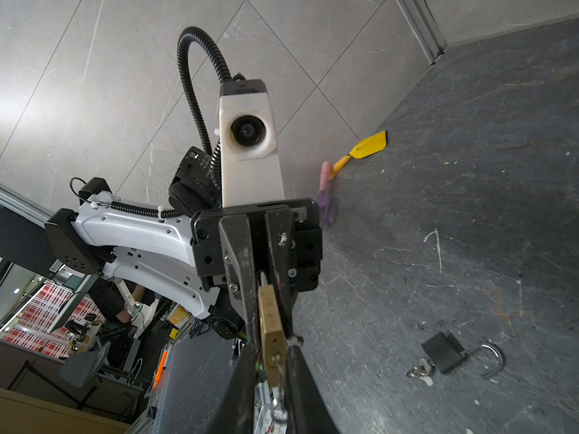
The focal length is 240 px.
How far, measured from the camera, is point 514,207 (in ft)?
1.078

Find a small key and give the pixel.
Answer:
[277,391]

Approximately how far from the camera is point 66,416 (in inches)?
66.50

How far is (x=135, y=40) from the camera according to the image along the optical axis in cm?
53.6

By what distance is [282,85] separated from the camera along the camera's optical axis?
25.73 inches

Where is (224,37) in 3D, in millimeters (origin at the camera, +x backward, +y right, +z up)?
(-582, -160, 410)

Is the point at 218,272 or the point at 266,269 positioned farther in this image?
the point at 218,272

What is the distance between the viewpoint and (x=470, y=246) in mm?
338

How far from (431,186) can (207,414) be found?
62.4 cm

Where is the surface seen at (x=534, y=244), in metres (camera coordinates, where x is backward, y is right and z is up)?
(-0.293, 0.270, -0.029)

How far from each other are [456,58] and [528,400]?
0.628 meters

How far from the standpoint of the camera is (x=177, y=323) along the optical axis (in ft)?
2.924

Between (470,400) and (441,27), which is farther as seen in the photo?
(441,27)

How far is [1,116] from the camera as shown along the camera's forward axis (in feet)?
1.707

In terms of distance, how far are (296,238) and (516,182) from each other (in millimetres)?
334

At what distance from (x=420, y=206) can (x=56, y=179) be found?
2.811 ft

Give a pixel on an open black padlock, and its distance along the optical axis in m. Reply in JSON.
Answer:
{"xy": [444, 352], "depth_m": 0.284}

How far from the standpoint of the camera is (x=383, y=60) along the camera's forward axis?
2.276 ft
